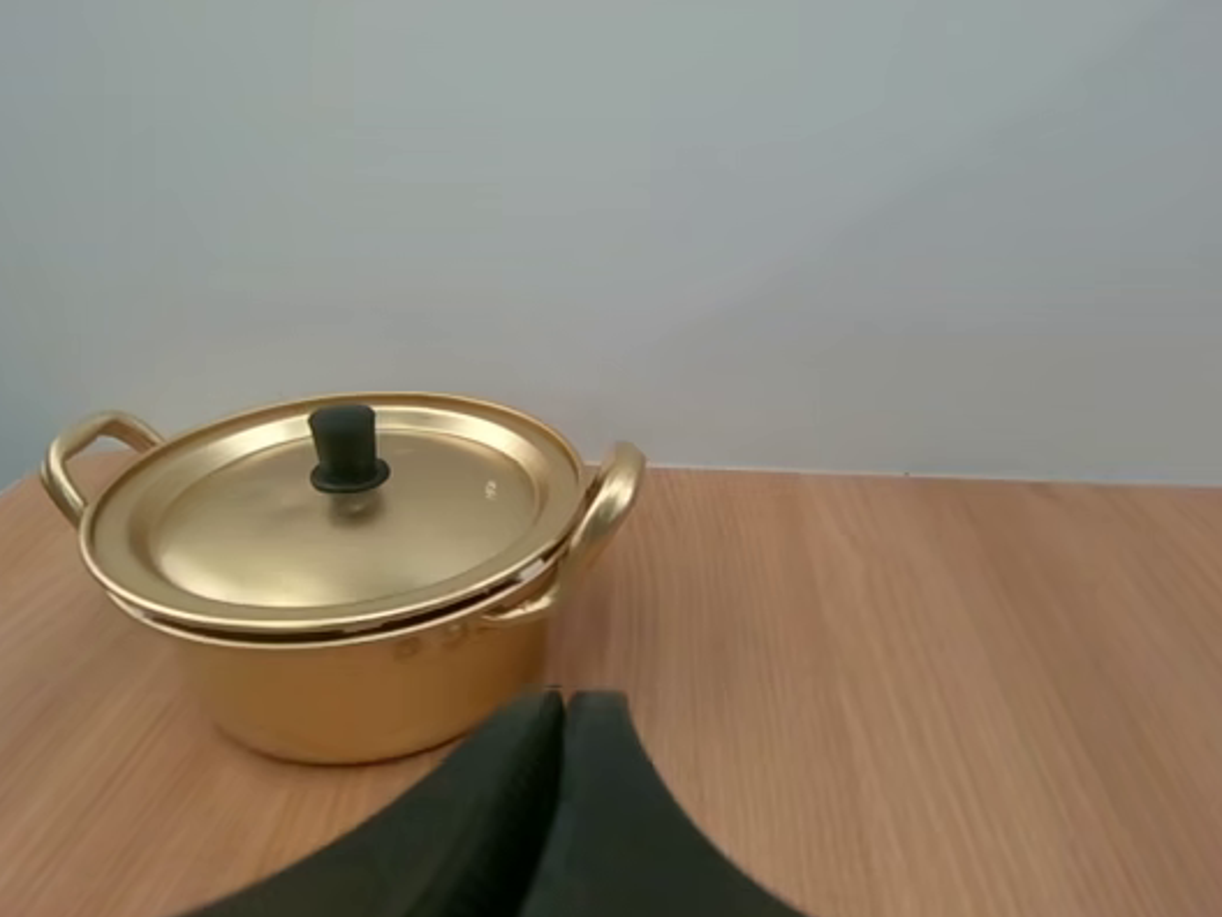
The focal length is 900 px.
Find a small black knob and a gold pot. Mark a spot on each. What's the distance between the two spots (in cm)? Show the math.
Small black knob: at (343, 431), depth ≈ 30.7 cm
Gold pot: at (355, 566), depth ≈ 27.9 cm
Gap in the image plane ≈ 4.6 cm
Depth gap = 30.7 - 27.9 = 2.8 cm
Total distance = √(gap in the image plane² + depth gap²) = √(4.6² + 2.8²) = 5.4 cm
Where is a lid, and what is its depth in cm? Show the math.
Pixel: (343, 512)
Edge pixels: (81, 533), (581, 494)
Apparent size = √((581 - 81)² + (533 - 494)²) = 502 px
Physical size ≈ 16.1 cm
Distance from the camera = focal length × physical size / apparent size = 900 × 16.1 / 502 = 28.9 cm
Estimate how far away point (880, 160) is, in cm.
42.2
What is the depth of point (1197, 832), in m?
0.289
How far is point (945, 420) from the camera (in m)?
0.485
